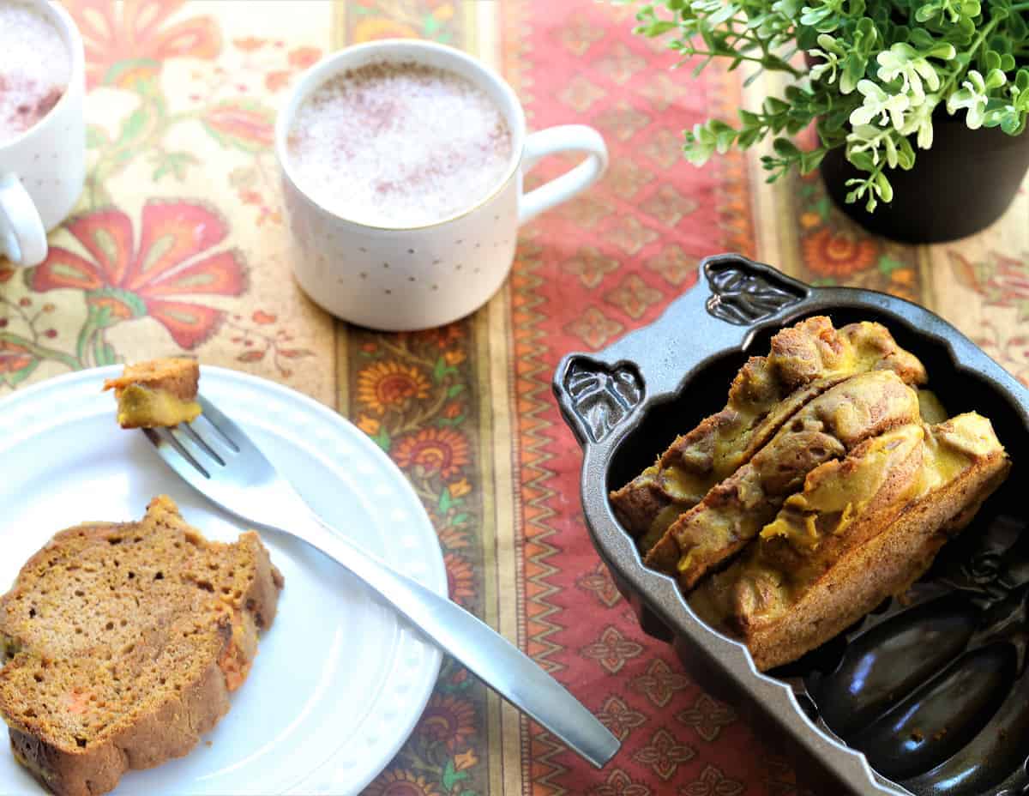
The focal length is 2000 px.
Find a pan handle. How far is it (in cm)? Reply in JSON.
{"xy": [670, 343], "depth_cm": 62.9}
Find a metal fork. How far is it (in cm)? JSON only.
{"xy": [423, 606], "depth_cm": 64.3}
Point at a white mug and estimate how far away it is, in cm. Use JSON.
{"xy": [432, 250], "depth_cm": 68.4}
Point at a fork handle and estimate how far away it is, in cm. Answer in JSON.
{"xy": [478, 650], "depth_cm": 63.5}
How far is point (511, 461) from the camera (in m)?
0.706
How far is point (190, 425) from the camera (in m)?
0.679
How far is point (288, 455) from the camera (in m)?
0.681
